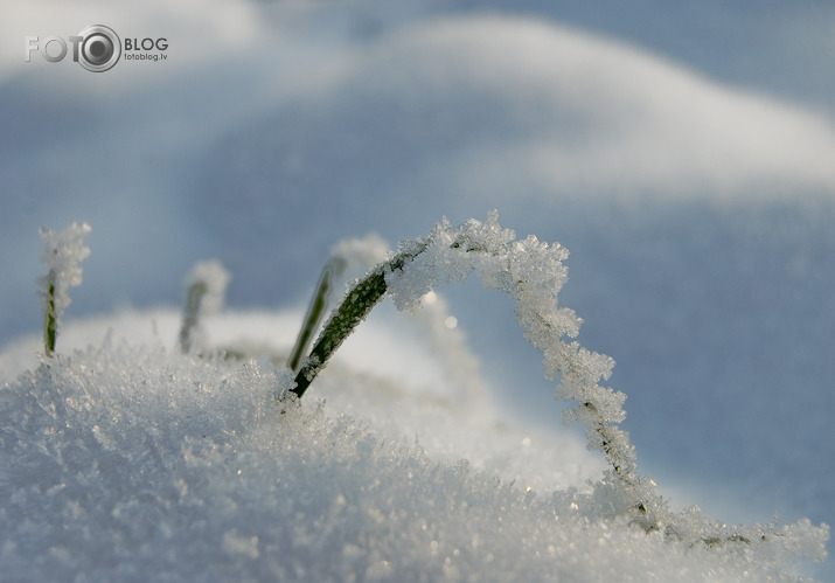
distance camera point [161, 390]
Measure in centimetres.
Approx. 13.5 cm.

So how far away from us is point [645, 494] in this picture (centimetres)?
Approx. 13.2 cm.

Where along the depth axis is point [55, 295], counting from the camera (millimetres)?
Approx. 153 mm.

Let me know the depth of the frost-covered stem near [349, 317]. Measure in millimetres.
Approx. 130 mm.

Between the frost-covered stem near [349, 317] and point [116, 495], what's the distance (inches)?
Approx. 1.3 in.

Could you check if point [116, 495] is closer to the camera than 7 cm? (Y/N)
N.

